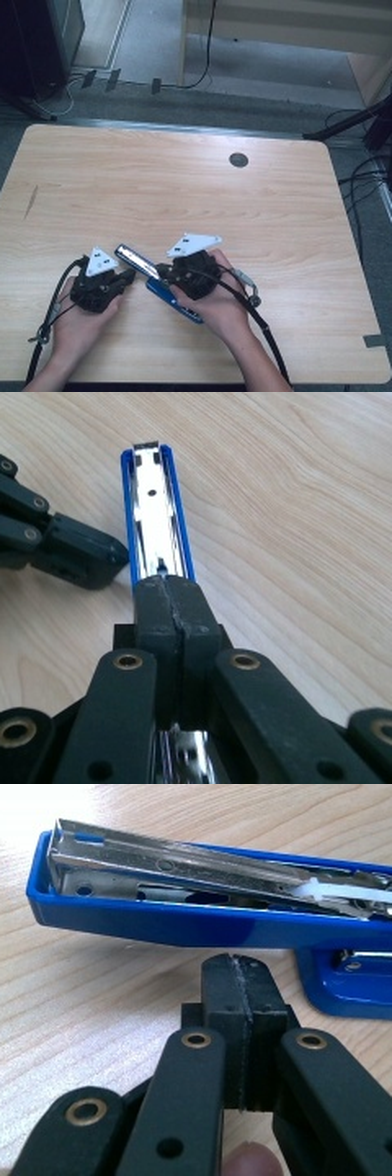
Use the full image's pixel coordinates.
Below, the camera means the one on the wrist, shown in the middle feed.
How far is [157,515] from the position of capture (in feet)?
0.440

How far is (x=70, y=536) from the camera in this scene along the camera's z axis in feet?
0.475

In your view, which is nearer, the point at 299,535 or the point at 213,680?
the point at 213,680

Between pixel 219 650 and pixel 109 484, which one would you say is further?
pixel 109 484

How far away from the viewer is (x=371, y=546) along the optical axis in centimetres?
19.4

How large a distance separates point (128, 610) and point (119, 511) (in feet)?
0.204

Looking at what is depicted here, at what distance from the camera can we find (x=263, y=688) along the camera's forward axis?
65mm

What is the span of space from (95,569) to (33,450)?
4.89 inches

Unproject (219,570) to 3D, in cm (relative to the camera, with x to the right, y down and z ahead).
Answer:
(1.1, -0.9, 18.3)

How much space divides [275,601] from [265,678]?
0.112 metres

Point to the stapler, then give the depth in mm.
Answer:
(155, 497), 139 mm

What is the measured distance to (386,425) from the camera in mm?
238

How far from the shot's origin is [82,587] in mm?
163

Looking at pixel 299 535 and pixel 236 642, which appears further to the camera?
pixel 299 535

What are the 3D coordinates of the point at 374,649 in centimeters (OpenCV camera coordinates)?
(7.6, 2.7, 16.8)

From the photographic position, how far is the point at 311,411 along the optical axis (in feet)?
0.800

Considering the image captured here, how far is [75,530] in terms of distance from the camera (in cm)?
14.9

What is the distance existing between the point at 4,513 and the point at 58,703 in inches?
3.37
